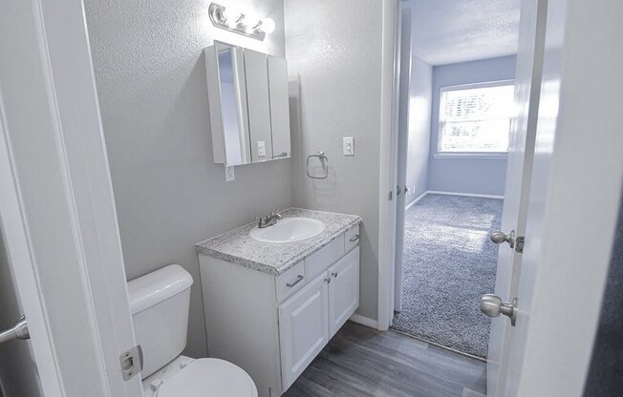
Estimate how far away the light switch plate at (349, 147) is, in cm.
207.4
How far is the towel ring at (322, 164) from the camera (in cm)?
219.3
